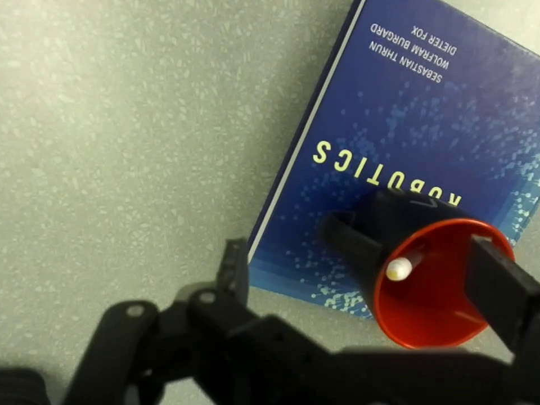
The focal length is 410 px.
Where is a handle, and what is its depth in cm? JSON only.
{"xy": [351, 241], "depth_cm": 23.6}
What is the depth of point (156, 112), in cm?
29.6
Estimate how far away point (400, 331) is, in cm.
24.6
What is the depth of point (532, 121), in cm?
30.7
